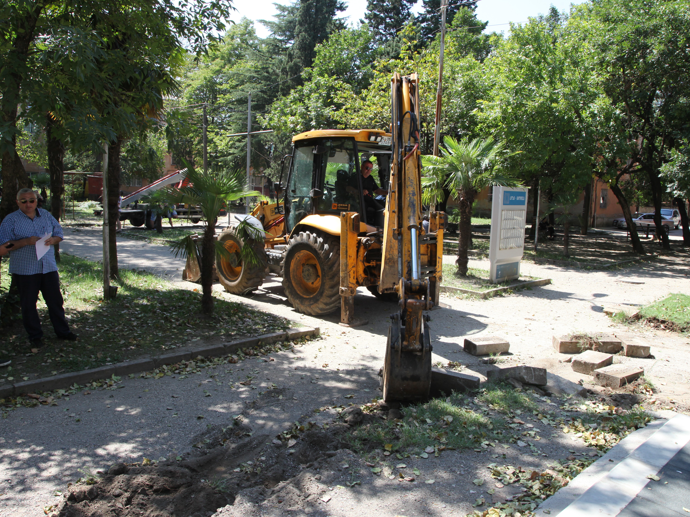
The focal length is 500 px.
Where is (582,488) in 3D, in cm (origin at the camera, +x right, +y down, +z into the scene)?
(168, 163, 361)

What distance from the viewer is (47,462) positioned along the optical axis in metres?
3.98

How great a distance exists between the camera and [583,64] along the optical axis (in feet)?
57.7

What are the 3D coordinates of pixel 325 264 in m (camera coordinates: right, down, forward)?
(-0.32, 0.10, 8.31)

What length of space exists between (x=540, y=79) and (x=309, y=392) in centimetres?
1587

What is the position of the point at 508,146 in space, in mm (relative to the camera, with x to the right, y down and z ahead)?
(5807, -3989, 17964)

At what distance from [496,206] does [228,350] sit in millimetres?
7866

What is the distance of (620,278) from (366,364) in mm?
10891

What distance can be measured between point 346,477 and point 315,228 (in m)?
5.54

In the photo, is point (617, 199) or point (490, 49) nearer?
point (617, 199)

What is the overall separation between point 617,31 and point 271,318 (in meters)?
17.2

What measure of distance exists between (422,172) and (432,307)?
3.98 m

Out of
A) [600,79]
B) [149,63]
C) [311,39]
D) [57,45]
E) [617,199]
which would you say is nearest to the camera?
[57,45]

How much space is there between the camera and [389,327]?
22.5 ft

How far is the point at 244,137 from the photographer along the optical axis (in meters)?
36.9

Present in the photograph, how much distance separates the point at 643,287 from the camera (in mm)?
13086

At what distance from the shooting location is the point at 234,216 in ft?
32.2

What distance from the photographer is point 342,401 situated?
541 cm

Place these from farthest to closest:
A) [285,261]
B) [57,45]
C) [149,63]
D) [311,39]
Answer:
[311,39] → [285,261] → [149,63] → [57,45]

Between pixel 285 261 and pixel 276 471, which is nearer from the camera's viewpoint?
pixel 276 471

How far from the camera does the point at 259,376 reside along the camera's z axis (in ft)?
19.9

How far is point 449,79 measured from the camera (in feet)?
75.4

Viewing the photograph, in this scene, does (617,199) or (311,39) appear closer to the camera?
(617,199)
